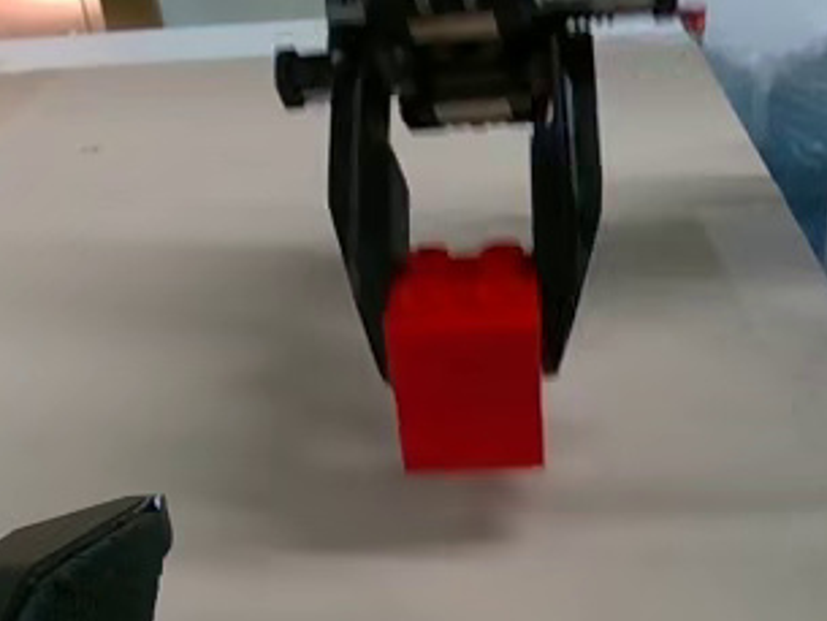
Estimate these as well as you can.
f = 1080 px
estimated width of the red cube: 0.03 meters
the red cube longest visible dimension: 0.05 meters
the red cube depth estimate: 0.22 meters
